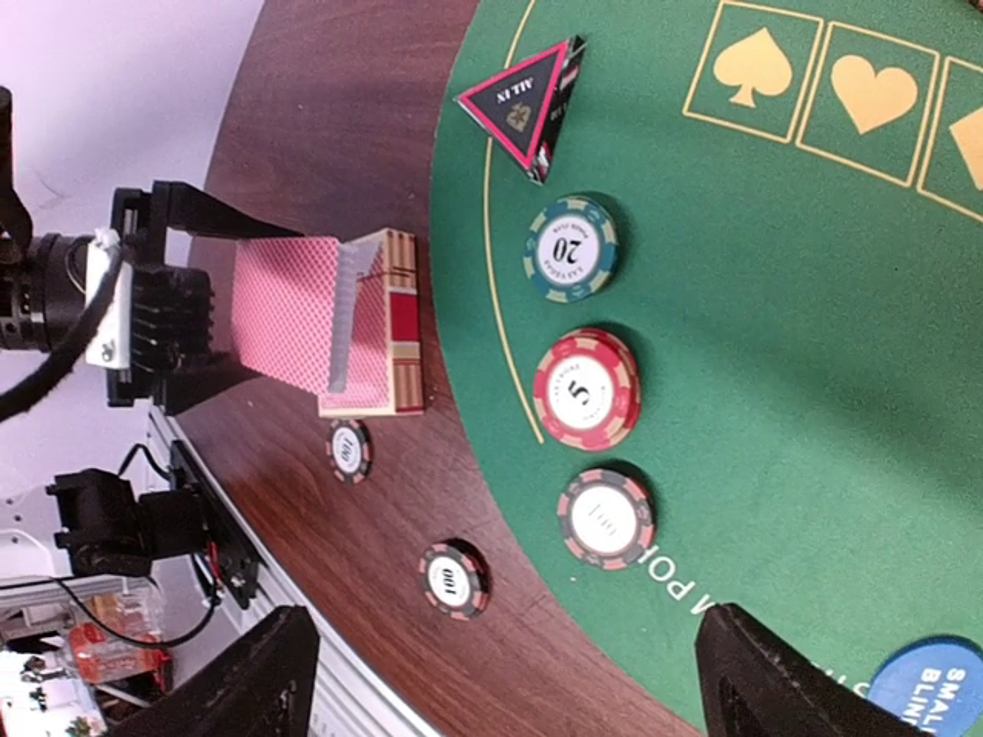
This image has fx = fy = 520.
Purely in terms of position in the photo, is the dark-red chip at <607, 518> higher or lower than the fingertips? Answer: higher
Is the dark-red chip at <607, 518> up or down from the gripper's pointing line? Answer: down
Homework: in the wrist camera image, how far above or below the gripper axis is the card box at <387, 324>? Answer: 7 mm up
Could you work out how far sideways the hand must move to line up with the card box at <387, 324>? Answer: 55 mm left
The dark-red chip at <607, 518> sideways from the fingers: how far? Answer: 39 mm right
